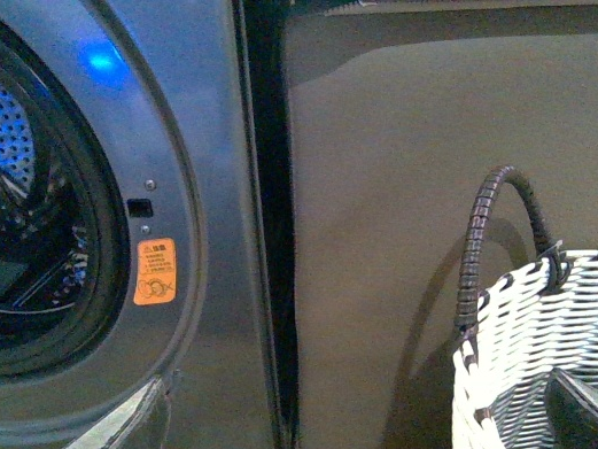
[request] Tell me how far into the scene the white woven basket seen at <593, 332> sits, measured from the camera. In meters, please.
[reply] Roughly 0.389 metres
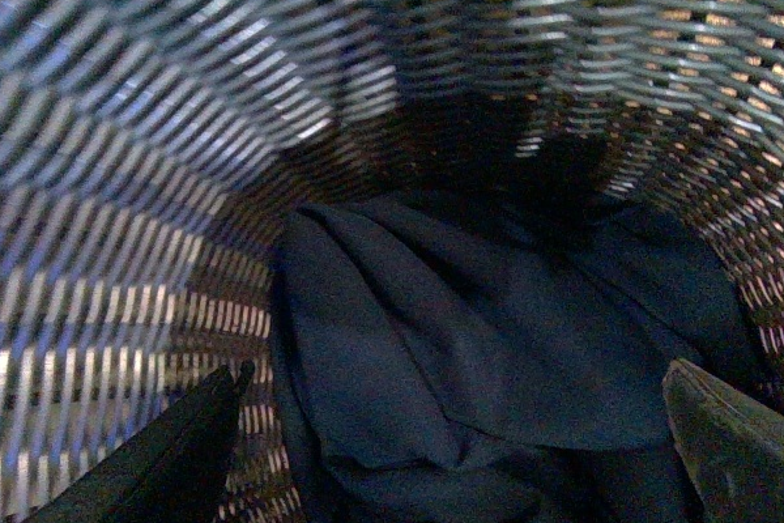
[request] Tell me how far into the scene the woven basket seen at <122, 200> sits, measured from the camera. In meters, please.
[reply] Roughly 0.197 metres
